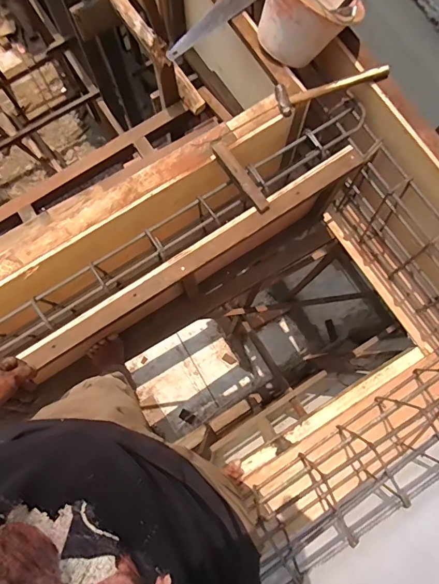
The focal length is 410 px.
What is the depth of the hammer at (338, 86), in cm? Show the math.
Edges: (275, 97), (387, 77)
True size across the line of sight ≈ 28.9 cm
Apparent size = √((387 - 275)² + (97 - 77)²) = 114 px
Distance = focal length · true size / apparent size = 410 · 28.9 / 114 = 103.9 cm
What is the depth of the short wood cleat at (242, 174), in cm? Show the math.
Edges: (214, 145), (267, 210)
True size across the line of sight ≈ 20.4 cm
Apparent size = √((267 - 214)² + (210 - 145)²) = 84 px
Distance = focal length · true size / apparent size = 410 · 20.4 / 84 = 99.6 cm
